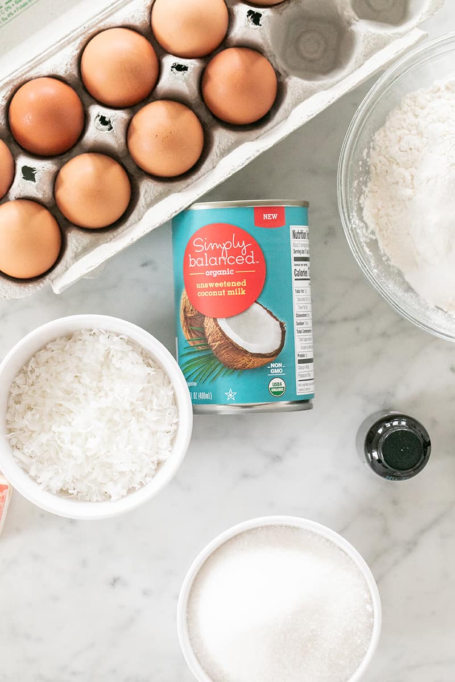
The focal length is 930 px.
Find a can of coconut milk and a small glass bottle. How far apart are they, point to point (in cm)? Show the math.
Can of coconut milk: pixel (244, 306), depth ≈ 50.4 cm
Small glass bottle: pixel (393, 444), depth ≈ 51.7 cm
Offset in the image plane ≈ 11.3 cm
Depth offset = 51.7 − 50.4 = 1.3 cm
Distance = √(offset in the image plane² + depth offset²) = √(11.3² + 1.3²) = 11.4 cm
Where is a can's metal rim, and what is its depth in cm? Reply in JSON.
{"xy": [245, 204], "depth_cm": 49.7}
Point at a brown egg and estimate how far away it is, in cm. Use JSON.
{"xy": [119, 67], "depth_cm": 48.0}
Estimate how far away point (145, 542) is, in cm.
56.7
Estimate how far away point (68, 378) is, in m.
0.513
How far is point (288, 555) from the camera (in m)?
0.519
